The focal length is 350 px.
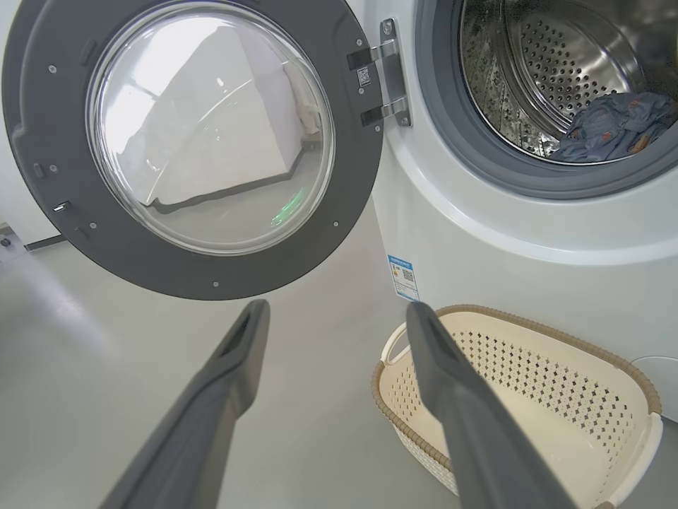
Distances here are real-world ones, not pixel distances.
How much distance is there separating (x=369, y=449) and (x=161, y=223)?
1.405ft

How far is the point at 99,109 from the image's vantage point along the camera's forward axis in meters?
0.35

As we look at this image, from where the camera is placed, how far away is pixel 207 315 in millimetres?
908

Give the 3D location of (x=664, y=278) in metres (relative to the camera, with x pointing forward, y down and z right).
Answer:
(0.346, 0.024, 0.324)

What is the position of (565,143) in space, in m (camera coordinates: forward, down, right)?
(0.561, -0.177, 0.363)

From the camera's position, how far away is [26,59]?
32.0 cm

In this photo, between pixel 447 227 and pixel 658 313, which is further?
pixel 447 227

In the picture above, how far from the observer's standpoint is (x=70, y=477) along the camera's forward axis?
1.905 ft

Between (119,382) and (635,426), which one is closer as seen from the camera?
(635,426)

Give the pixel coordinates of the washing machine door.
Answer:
(194, 133)

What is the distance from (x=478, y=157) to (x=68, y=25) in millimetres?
479

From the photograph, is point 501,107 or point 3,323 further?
point 3,323

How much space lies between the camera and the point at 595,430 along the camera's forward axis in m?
0.44

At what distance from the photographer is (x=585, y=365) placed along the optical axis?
0.42 meters

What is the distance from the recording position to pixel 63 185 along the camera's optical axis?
372mm

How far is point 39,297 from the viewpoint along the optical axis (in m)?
1.28

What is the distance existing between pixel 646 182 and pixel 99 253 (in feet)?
1.97

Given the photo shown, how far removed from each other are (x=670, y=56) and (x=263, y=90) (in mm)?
584
